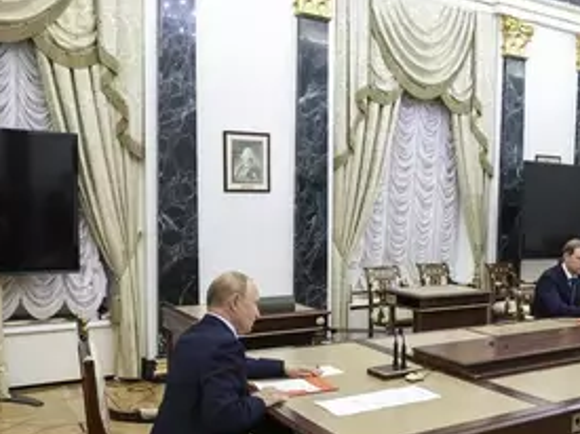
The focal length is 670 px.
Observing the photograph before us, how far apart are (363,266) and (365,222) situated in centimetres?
53

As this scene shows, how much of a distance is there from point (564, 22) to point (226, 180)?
4594 mm

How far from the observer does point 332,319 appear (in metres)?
6.47

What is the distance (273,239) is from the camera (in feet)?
20.2

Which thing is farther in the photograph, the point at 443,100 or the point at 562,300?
the point at 443,100

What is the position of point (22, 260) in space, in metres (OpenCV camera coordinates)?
(-1.89, 0.33, 5.22)

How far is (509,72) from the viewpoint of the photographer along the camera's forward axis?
24.1 feet

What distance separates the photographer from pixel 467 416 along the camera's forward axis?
2321 millimetres

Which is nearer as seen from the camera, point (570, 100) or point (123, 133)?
point (123, 133)

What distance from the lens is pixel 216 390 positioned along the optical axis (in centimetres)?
237

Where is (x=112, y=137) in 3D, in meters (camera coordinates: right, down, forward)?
(-1.33, -0.60, 5.56)

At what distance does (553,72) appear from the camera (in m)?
7.73

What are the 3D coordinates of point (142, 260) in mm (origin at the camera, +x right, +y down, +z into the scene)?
(-1165, 366, 5728)

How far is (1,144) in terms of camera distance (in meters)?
5.16

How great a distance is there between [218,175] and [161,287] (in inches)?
41.4

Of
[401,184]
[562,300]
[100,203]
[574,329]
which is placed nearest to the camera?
[574,329]

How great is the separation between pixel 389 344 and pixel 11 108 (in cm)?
353

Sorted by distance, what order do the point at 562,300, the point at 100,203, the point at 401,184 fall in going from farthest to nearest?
the point at 401,184
the point at 100,203
the point at 562,300

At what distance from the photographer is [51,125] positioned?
5.49 meters

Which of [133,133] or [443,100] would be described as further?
[443,100]

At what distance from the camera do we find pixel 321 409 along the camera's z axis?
2.46 m

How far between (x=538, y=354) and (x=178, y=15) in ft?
13.3

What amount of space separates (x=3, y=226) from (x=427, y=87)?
13.3ft
